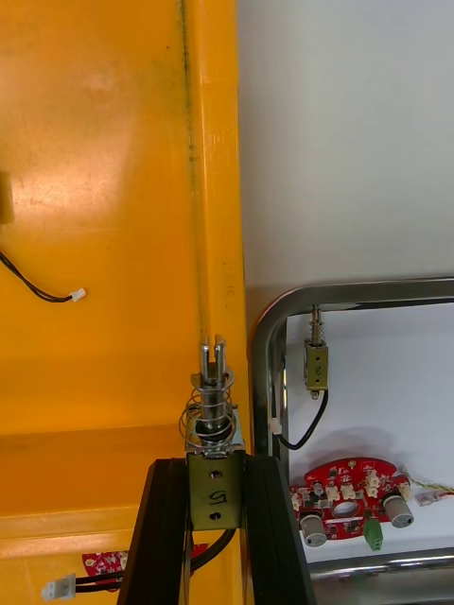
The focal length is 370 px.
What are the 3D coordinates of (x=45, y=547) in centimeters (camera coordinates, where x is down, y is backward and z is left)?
(13.7, -19.7, 9.2)

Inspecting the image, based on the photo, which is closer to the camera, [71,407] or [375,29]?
[375,29]

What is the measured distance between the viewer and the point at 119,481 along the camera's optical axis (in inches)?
8.23

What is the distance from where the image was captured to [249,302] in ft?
0.785

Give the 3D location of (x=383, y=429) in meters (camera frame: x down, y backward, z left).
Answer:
(0.098, -0.267, -0.120)

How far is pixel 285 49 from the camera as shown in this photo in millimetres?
206

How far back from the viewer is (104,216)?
0.221 meters

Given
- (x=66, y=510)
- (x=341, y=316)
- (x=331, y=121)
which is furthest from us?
(x=341, y=316)

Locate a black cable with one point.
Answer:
(35, 289)

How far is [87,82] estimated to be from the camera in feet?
0.665

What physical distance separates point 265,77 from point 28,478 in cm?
26.8

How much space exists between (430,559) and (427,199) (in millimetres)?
282

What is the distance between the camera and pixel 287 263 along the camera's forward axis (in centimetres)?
23.5

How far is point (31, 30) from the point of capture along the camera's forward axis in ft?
0.640

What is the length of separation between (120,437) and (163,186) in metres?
0.164

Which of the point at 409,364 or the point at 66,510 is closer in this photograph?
the point at 66,510

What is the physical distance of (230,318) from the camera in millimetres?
172

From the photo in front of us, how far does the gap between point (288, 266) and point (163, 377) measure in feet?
0.360
